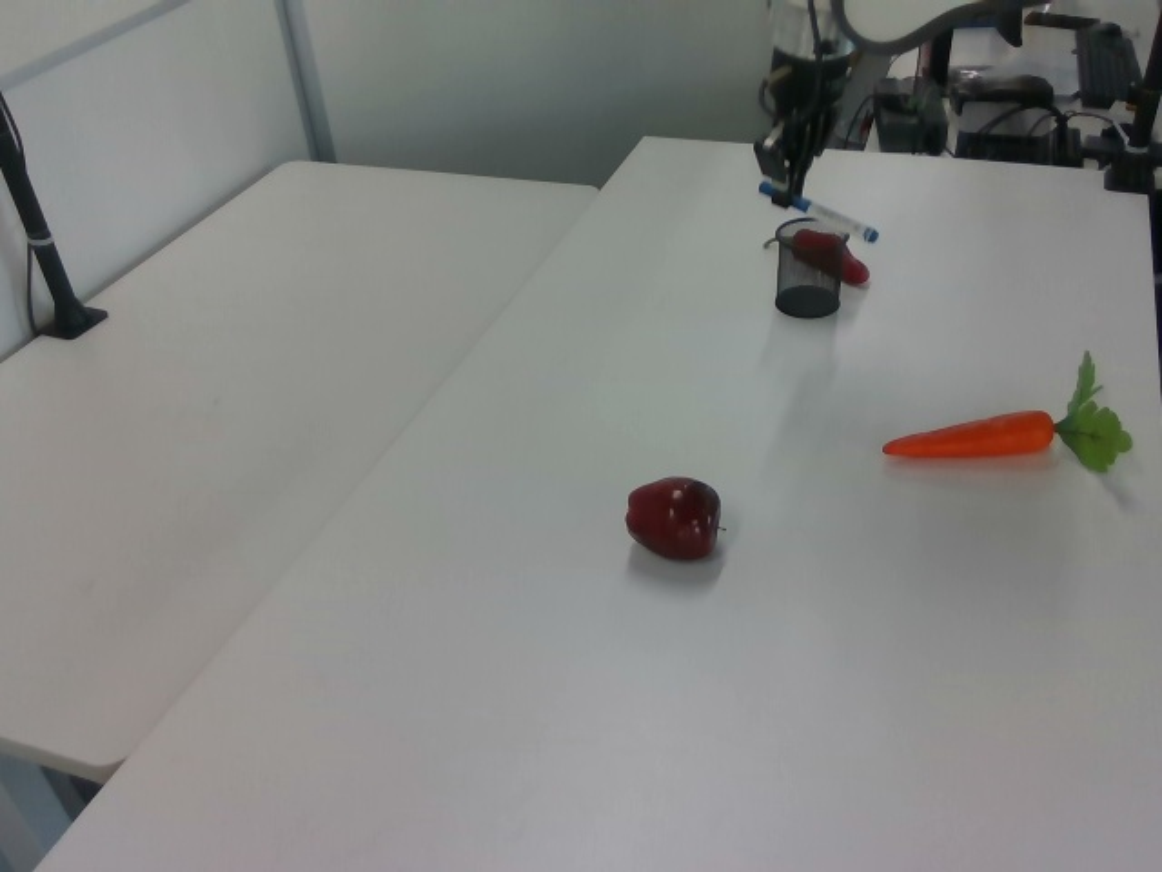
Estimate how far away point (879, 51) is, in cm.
94.5
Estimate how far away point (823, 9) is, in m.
1.016
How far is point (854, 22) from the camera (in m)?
0.919
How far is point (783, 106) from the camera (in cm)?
109.8
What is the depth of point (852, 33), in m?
0.933
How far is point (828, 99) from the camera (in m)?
1.086
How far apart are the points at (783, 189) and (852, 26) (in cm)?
26.3
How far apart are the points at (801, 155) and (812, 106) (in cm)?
6.4
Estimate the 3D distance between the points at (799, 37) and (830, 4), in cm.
4.1
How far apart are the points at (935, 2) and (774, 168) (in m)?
0.269
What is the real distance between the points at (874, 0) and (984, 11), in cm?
8.6
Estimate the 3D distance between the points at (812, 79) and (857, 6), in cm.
16.2
